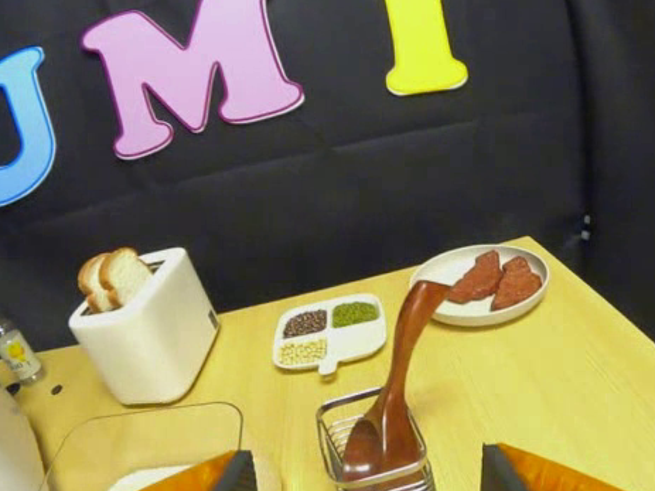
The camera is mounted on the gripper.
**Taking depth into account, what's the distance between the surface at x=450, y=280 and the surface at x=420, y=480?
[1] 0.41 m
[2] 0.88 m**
[1]

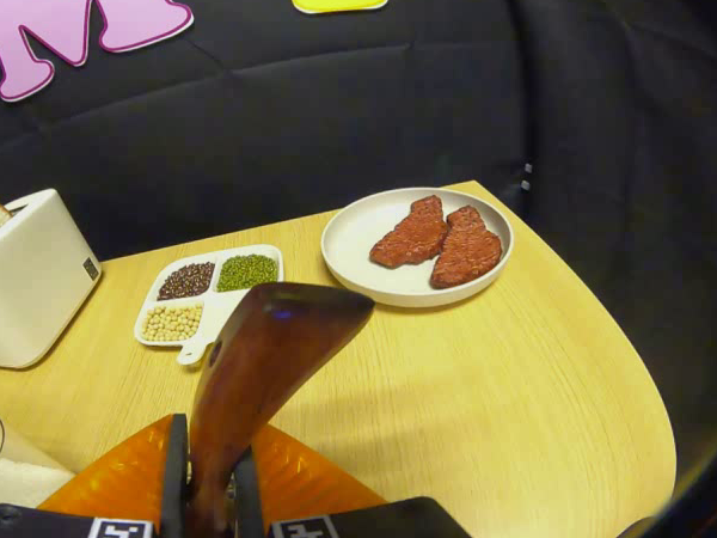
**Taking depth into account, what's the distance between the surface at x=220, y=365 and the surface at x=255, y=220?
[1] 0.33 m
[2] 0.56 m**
[2]

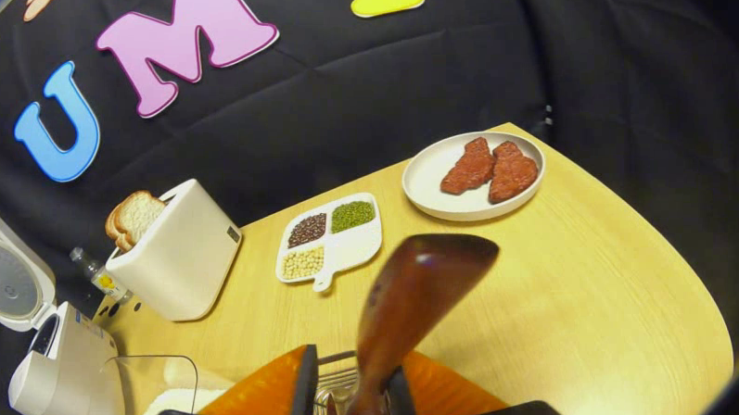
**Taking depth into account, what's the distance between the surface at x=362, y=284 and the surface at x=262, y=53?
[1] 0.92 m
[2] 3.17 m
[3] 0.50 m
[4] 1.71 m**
[3]

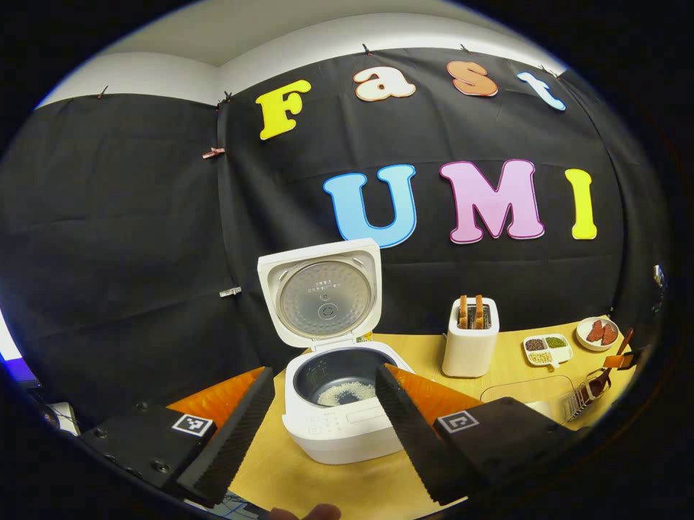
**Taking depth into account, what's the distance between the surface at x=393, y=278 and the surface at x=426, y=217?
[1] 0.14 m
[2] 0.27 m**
[2]

